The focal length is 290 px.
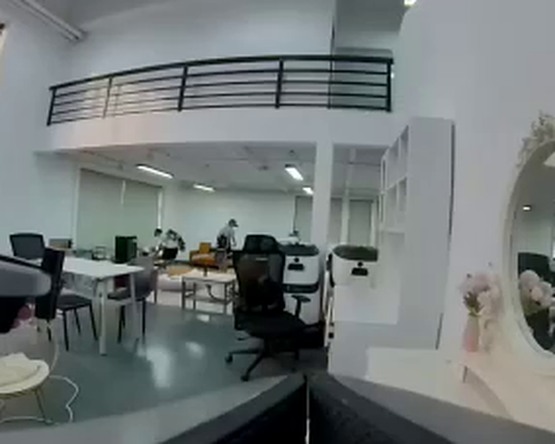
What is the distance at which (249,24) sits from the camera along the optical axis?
13.636ft

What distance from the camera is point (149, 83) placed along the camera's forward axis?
172.99 inches

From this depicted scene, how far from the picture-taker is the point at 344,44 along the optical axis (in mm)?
4149

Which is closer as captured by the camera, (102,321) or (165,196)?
(102,321)

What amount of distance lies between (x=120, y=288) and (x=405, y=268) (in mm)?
2754

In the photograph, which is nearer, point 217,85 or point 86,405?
point 86,405

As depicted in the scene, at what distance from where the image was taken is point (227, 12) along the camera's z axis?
13.865 feet

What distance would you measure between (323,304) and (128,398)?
197.2 centimetres

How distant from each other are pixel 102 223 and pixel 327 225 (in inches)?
187.34

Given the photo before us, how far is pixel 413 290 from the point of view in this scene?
57.28 inches

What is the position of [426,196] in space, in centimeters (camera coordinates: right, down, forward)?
(79.2, -14.3, 145.7)

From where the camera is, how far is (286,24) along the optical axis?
13.331 ft

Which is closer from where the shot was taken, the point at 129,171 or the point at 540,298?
the point at 540,298

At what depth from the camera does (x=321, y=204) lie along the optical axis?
3.710 metres

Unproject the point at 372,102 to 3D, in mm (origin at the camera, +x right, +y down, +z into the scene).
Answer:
(1270, -1655, 3801)

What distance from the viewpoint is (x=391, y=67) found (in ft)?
12.393

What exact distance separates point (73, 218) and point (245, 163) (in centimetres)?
365.9

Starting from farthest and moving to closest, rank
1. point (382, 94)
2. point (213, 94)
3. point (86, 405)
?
point (213, 94) → point (382, 94) → point (86, 405)

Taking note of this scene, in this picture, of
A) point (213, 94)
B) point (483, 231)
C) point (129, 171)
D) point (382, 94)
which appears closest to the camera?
point (483, 231)

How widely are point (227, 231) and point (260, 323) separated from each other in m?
3.473

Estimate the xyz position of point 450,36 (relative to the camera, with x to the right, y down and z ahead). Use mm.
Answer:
(1019, -1155, 1471)

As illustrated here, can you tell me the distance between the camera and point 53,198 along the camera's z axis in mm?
4999

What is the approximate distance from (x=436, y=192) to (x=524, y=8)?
0.957 meters
